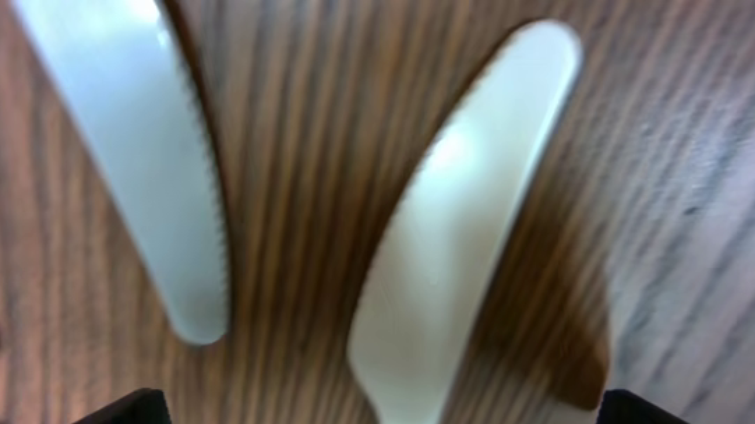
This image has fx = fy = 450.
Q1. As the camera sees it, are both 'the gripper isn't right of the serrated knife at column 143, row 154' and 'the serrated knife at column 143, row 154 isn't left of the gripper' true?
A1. no

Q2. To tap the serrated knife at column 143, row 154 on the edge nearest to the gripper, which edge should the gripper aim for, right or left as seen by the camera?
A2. right

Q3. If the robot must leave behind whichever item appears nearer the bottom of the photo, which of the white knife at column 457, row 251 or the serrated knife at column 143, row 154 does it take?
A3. the serrated knife

